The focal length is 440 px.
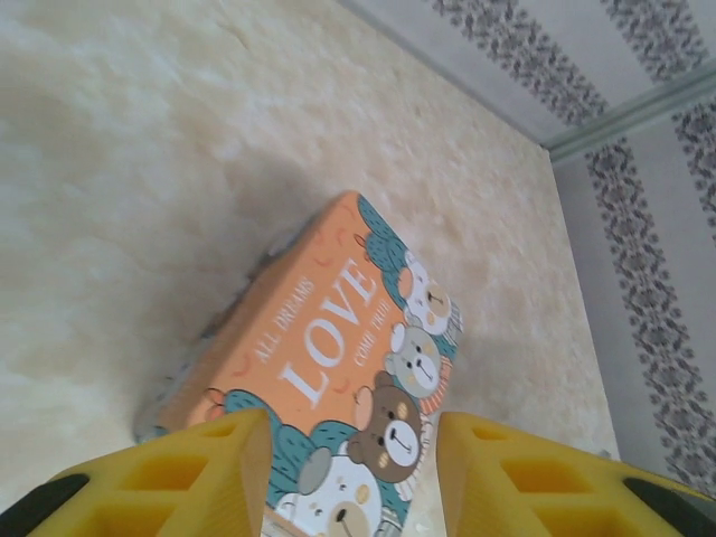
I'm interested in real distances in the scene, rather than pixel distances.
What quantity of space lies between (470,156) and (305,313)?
16.25 inches

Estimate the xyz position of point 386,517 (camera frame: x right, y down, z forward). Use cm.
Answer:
(1.8, 12.2, 21.8)

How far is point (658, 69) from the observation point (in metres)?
0.646

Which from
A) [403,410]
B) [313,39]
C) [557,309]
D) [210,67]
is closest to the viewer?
[403,410]

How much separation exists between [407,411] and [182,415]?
0.413ft

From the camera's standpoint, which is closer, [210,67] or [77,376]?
[77,376]

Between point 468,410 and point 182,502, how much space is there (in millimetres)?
386

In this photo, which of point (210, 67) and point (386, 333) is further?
point (210, 67)

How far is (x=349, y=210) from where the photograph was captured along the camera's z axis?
0.263 meters

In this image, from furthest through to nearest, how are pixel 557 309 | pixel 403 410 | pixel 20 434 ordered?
pixel 557 309 → pixel 403 410 → pixel 20 434

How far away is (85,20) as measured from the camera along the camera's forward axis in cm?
26.1

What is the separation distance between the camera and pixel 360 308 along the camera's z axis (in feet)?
0.807

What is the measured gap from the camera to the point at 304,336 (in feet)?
0.706

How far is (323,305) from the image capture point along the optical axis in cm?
22.8

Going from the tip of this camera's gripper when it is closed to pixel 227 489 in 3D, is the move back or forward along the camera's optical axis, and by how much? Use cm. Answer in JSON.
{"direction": "back", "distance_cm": 2.9}

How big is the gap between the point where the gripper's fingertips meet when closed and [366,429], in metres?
0.139

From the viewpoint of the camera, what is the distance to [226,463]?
6.7cm

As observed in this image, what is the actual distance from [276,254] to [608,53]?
1.977ft

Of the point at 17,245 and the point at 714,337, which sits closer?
the point at 17,245

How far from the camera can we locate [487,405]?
0.429m

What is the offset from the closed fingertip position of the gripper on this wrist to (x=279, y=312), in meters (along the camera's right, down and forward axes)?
(-0.035, -0.015, 0.115)

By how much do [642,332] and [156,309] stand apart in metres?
0.710

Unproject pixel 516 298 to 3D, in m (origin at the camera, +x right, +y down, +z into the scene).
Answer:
(0.200, 0.031, 0.531)

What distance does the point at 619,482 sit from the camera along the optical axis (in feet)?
0.205

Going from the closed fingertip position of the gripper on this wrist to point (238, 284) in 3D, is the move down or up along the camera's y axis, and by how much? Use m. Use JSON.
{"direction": "up", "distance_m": 0.026}

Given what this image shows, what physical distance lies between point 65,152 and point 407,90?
0.367 m

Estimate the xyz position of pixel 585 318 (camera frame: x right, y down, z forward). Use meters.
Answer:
(0.358, 0.070, 0.665)
